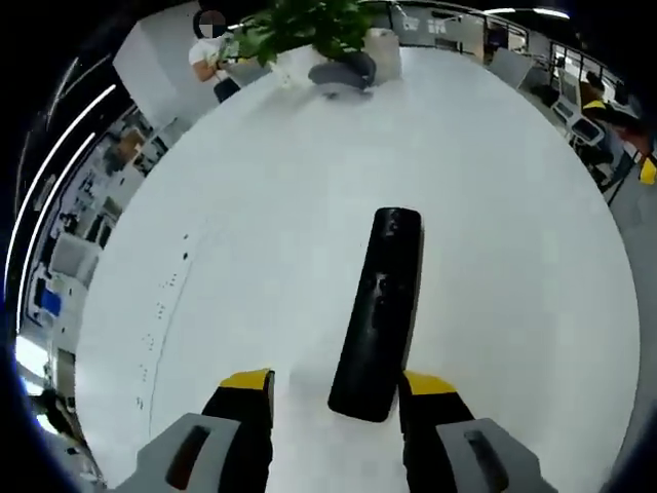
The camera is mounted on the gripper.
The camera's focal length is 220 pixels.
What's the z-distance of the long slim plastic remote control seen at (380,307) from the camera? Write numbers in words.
fourteen centimetres

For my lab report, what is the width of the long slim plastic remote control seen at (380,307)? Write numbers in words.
four centimetres

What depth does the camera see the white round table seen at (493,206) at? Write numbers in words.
sixteen centimetres

